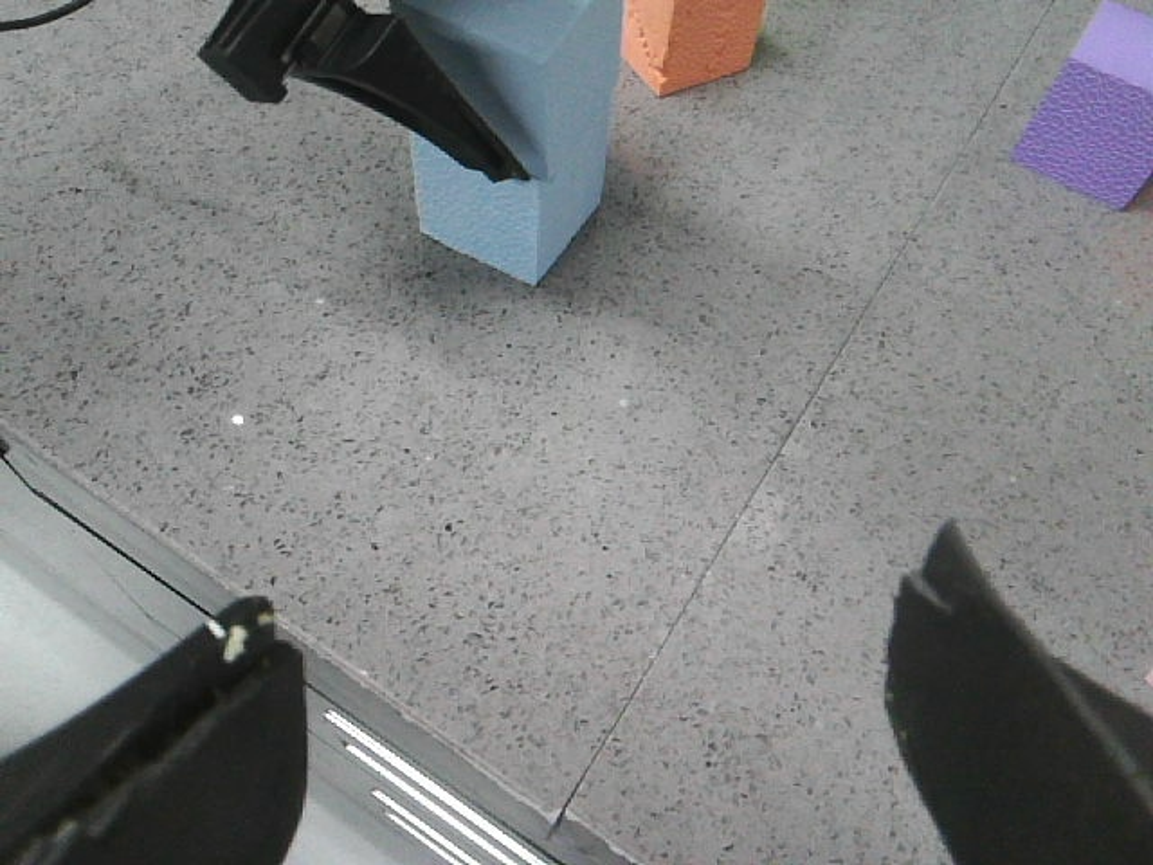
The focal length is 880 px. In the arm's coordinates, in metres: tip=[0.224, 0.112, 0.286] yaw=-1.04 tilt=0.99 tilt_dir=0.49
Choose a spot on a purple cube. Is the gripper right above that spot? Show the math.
Purple cube: pixel (1087, 139)
Going straight down, the gripper lands: below the image
Gap right in the image ≈ 0.250 m
Gap up in the image ≈ 0.309 m
Image right, in the arm's axes = (cos(yaw), sin(yaw)) = (cos(-1.04), sin(-1.04)) = (0.506, -0.862)
Image up, in the arm's axes = (-sin(yaw), cos(yaw)) = (0.862, 0.506)
Move = gap right · image right + gap up · image up = 0.250 · (0.506, -0.862) + 0.309 · (0.862, 0.506) = (0.393, -0.059) m
Target = tip + move = (0.224, 0.112) + (0.393, -0.059) = (0.617, 0.053) m
Length of the move = √(0.393² + (-0.059)²) = 0.397 m
Lined up (within 0.02 m)? 0.397 ≥ 0.02, so no
